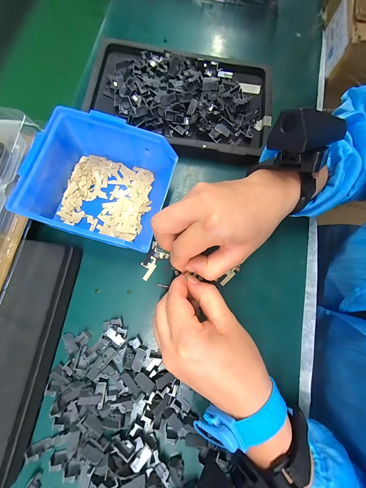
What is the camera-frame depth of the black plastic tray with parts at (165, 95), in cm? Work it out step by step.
Edge pixels: (86, 88), (271, 120)
Physical span across the view: about 25.5 cm
Span in pixels = sqrt((271 - 86)^2 + (120 - 88)^2) = 188 px
Focal length: about 210 px
Depth = focal length * physical span / span in pixels = 210 * 25.5 / 188 = 28.5 cm
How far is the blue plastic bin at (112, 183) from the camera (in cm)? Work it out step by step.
Edge pixels: (25, 155), (164, 202)
Physical span across the view: about 16.3 cm
Span in pixels = sqrt((164 - 25)^2 + (202 - 155)^2) = 147 px
Depth = focal length * physical span / span in pixels = 210 * 16.3 / 147 = 23.3 cm
